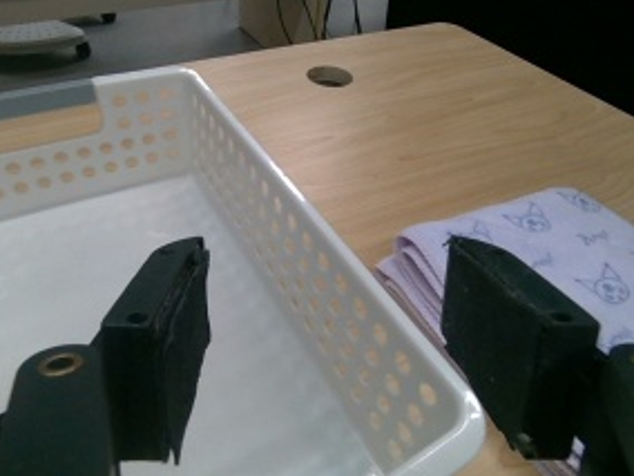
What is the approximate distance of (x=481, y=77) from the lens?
55.6cm

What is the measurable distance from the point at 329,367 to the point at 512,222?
16.5cm

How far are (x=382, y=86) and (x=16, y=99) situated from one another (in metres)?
0.35

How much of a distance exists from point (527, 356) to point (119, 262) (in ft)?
0.90

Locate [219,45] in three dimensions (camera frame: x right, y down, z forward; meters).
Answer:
(-0.388, -0.760, 1.903)

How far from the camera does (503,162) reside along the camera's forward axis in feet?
1.42

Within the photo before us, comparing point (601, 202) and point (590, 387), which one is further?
point (601, 202)

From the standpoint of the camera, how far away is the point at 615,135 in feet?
1.61

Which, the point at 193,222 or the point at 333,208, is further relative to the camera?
the point at 333,208

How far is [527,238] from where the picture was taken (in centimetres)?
31.7

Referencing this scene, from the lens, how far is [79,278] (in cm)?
28.7

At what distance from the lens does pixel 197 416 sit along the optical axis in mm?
234

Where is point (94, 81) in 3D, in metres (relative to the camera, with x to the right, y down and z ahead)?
(-0.143, -0.101, 0.301)

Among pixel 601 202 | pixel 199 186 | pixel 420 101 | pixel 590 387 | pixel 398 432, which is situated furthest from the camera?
pixel 420 101

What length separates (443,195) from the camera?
389mm

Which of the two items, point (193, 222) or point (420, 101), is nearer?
point (193, 222)

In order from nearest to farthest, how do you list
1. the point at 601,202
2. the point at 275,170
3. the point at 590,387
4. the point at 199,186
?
the point at 590,387, the point at 275,170, the point at 199,186, the point at 601,202

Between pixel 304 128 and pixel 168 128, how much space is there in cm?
14.0

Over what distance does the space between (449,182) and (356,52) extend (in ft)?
0.82

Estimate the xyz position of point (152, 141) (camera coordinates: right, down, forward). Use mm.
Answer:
(-118, -69, 340)

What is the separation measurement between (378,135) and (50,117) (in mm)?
294

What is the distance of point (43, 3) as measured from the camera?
3.951 ft

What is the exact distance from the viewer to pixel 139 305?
0.07m
